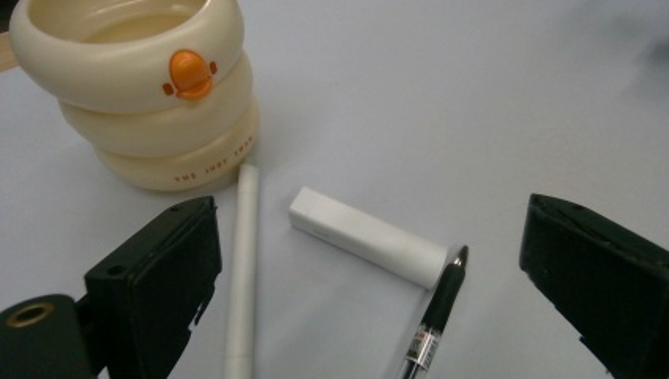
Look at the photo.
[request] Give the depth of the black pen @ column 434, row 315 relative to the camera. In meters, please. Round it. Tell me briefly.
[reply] Roughly 0.18 m.
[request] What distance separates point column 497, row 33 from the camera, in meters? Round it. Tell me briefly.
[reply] I'd estimate 0.34 m.
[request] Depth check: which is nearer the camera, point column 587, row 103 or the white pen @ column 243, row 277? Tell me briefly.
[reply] The nearer one is the white pen @ column 243, row 277.
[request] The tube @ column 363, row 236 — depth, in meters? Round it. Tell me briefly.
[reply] Estimated at 0.19 m.
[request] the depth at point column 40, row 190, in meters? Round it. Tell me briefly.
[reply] It's 0.21 m away.
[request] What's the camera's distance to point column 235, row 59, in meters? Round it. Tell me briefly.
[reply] It's 0.17 m away.
